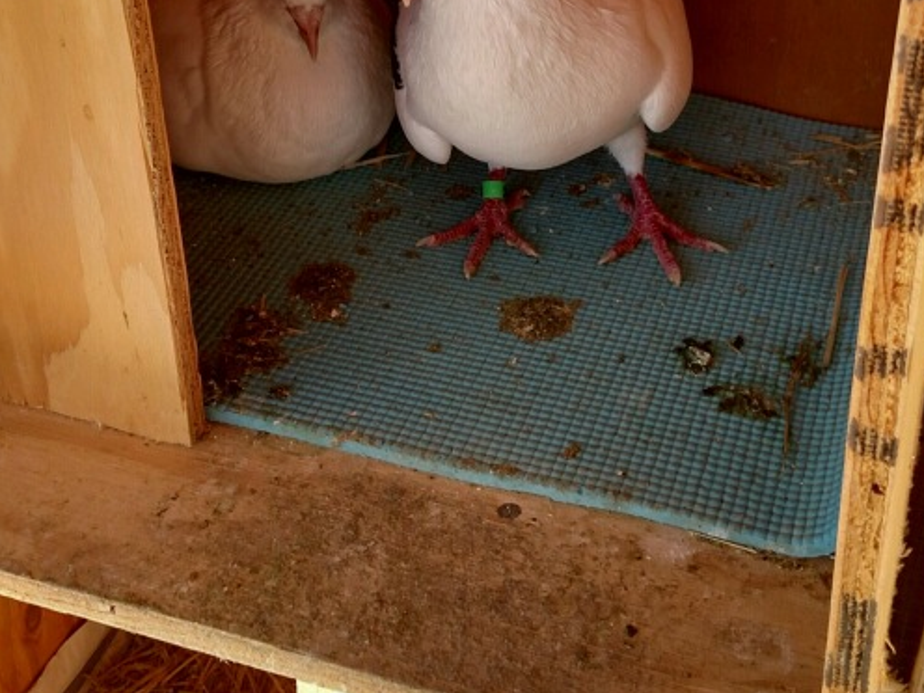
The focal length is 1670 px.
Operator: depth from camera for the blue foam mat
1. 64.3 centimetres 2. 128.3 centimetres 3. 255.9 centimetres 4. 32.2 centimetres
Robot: 1.
